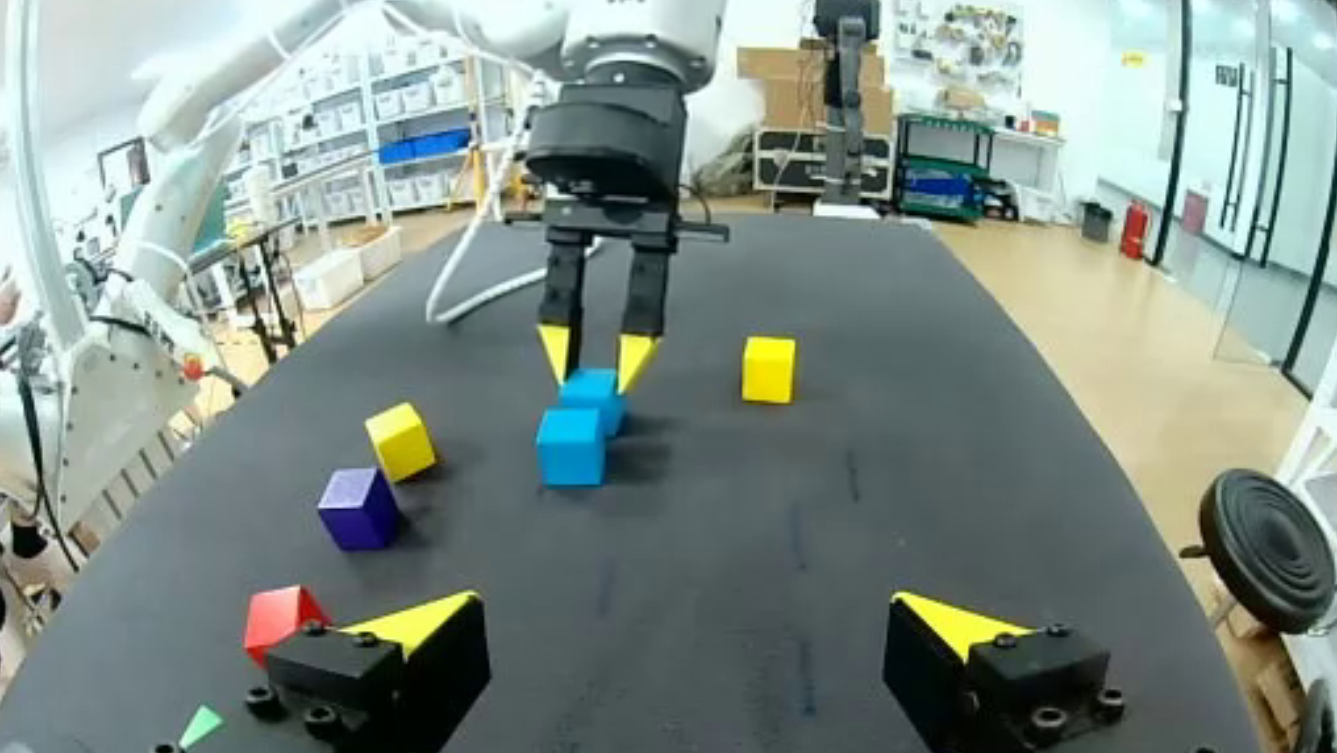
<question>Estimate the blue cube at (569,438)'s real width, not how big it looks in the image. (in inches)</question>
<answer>I'd say 1.3 inches.</answer>
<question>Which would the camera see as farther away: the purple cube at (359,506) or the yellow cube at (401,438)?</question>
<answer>The yellow cube is more distant.</answer>
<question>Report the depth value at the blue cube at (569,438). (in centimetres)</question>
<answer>It's 27.1 centimetres away.</answer>
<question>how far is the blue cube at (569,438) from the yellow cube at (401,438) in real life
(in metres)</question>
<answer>They're about 0.102 metres apart.</answer>
